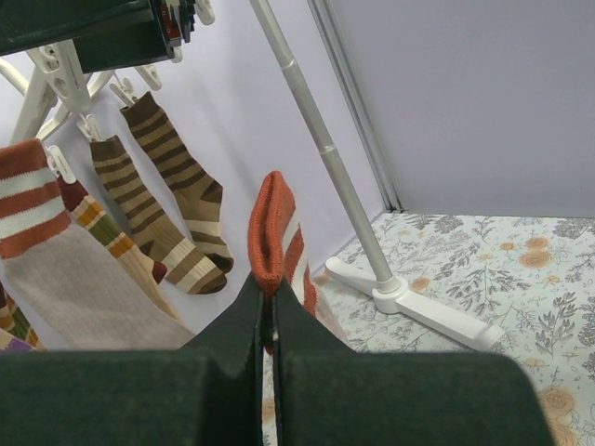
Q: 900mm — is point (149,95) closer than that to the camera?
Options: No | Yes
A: Yes
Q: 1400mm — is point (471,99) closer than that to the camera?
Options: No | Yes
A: Yes
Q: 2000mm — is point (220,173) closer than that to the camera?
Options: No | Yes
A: Yes
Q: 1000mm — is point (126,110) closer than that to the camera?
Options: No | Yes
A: Yes
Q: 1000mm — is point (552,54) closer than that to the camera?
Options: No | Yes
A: Yes
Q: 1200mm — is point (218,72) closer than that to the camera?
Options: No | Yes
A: Yes
